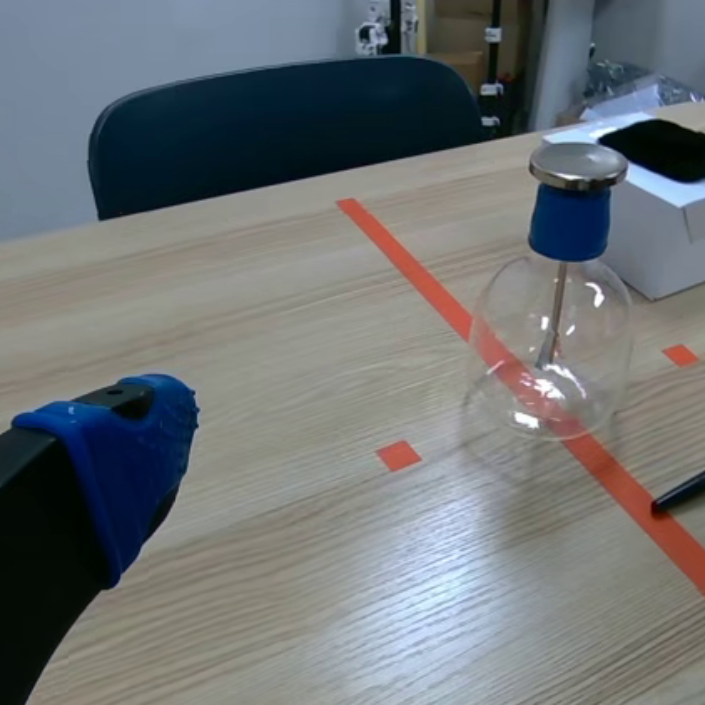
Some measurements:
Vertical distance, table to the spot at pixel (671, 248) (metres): 0.043
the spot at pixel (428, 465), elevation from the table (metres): 0.000
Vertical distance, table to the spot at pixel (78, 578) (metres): 0.203
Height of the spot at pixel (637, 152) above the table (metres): 0.082
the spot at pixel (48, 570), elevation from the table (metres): 0.209
